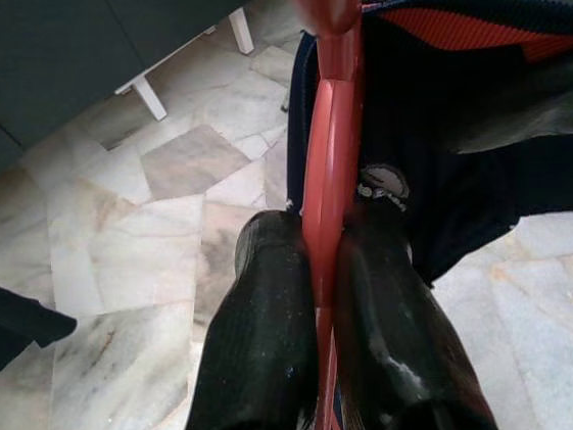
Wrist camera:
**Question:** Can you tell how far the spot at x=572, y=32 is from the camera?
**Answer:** About 0.080 meters

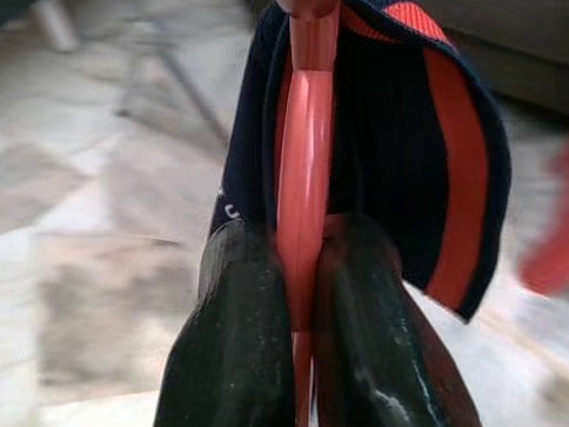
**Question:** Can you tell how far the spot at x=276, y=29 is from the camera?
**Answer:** About 0.101 meters

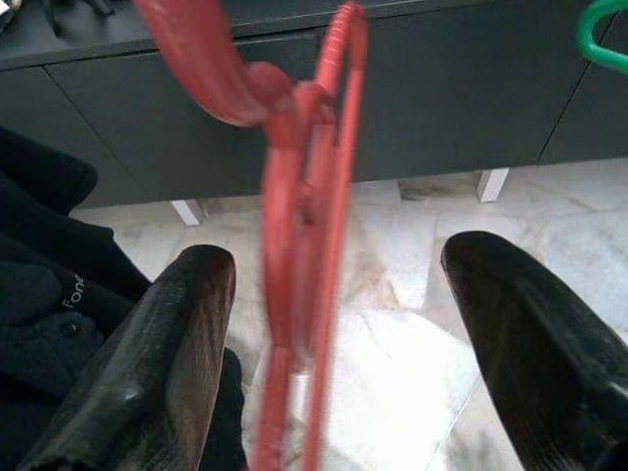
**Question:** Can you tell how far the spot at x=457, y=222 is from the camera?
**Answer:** About 0.935 meters

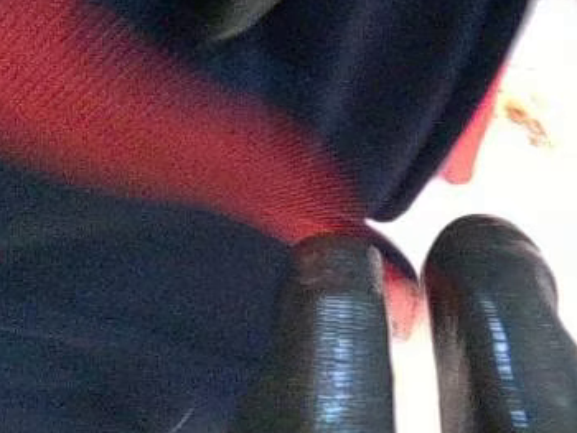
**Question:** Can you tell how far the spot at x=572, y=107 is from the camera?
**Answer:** About 1.040 meters

